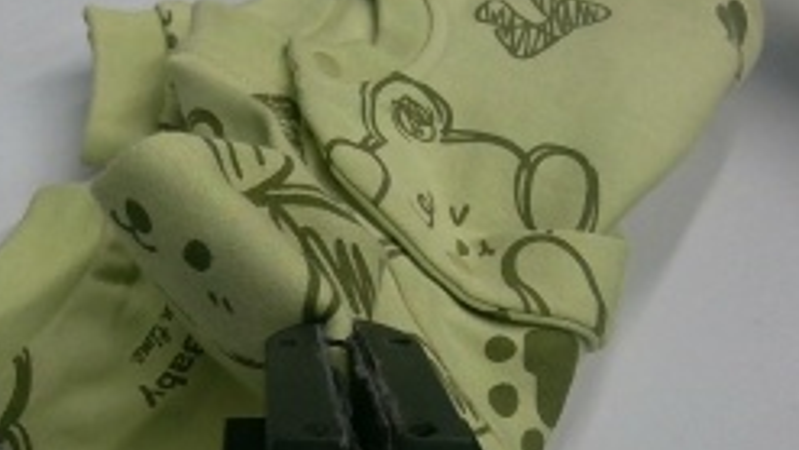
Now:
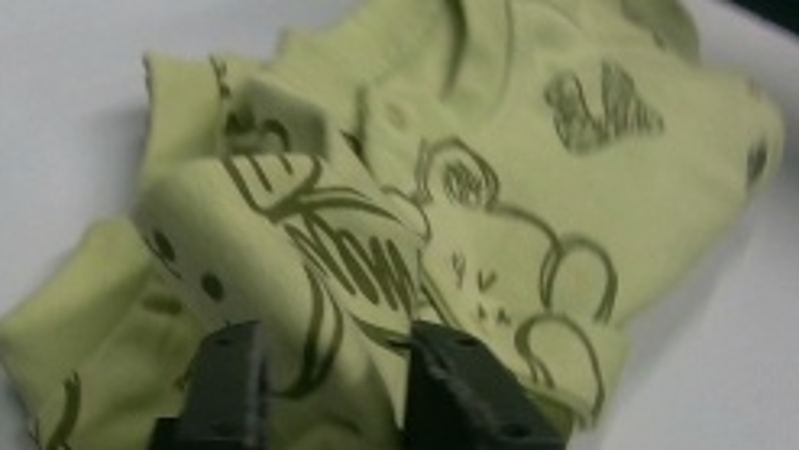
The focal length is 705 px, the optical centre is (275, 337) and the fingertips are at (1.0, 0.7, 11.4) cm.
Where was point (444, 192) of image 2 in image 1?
[396, 130]
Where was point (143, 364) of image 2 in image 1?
[98, 336]
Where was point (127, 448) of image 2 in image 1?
[83, 422]
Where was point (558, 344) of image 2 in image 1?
[547, 266]
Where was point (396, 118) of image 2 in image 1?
[328, 66]
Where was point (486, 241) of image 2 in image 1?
[450, 171]
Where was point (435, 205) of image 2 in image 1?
[388, 146]
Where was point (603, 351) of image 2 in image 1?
[597, 263]
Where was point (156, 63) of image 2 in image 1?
[98, 17]
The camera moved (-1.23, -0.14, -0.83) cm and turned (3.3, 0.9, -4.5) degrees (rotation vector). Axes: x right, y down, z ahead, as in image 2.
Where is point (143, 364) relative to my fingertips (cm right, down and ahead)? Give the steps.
In image 1: (98, 336)
Lens distortion: small
Without the rotation = (98, 336) rotated by (-3.3, -0.9, 4.5) degrees = (85, 362)
Disparity in x = 85 - 143 = -58 px
Pixels from centre = 85 - 275 = -190 px
Depth = (focal length * move right - pixels from centre * move ahead) / disparity = (705 * (-1.23) - (-190) * (-0.83)) / (-58) = (-867.15 - 157.7) / (-58) = -1024.85 / (-58) = 17.7 cm
Right of the camera = (x - centre x) * depth / focal length = (143 - 275) * 17.7 / 705 = -3.3 cm
Down from the camera = (y - centre y) * depth / focal length = (364 - 337) * 17.7 / 705 = 0.7 cm
Offset = (right, down, depth) - fingertips = (-3.3, 0.7, 17.7) - (1.0, 0.7, 11.4) = (-4.3, 0.0, 6.3) cm
Between the fingers? no
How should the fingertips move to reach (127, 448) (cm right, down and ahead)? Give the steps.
In image 1: (83, 422)
Lens distortion: small
Without the rotation = (83, 422) rotated by (-3.3, -0.9, 4.5) degrees = (62, 448)
Disparity in x = 62 - 127 = -65 px
Pixels from centre = 62 - 275 = -213 px
Depth = (focal length * move right - pixels from centre * move ahead) / disparity = (705 * (-1.23) - (-213) * (-0.83)) / (-65) = (-867.15 - 176.79) / (-65) = -1043.94 / (-65) = 16.1 cm
Right of the camera = (x - centre x) * depth / focal length = (127 - 275) * 16.1 / 705 = -3.4 cm
Down from the camera = (y - centre y) * depth / focal length = (448 - 337) * 16.1 / 705 = 2.5 cm
Offset = (right, down, depth) - fingertips = (-3.4, 2.5, 16.1) - (1.0, 0.7, 11.4) = (-4.4, 1.8, 4.7) cm
Between the fingers? no
